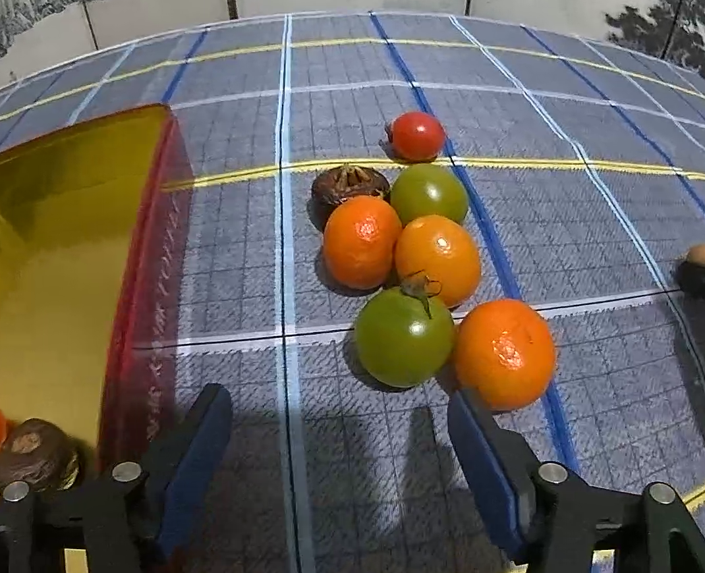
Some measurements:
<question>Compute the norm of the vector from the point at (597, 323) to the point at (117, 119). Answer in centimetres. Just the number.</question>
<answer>27.7</answer>
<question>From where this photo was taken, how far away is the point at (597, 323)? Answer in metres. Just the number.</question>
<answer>0.168</answer>
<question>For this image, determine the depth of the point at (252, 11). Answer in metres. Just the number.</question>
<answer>0.676</answer>
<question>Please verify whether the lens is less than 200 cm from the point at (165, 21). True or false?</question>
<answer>True</answer>
